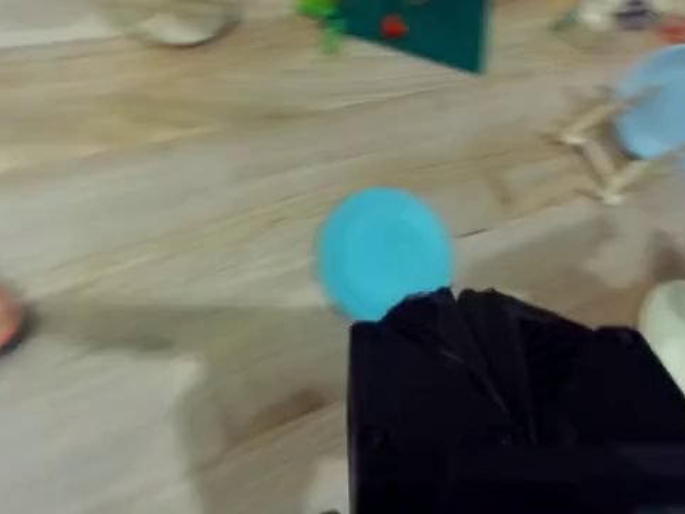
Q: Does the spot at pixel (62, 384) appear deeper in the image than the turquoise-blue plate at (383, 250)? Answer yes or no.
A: no
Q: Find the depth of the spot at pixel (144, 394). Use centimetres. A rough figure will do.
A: around 35 cm
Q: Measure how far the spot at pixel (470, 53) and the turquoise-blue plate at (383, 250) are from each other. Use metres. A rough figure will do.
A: around 0.22 m
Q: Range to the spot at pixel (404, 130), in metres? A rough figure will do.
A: around 0.46 m
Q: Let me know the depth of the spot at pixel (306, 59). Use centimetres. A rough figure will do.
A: around 45 cm
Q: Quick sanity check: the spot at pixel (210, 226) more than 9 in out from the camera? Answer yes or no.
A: yes
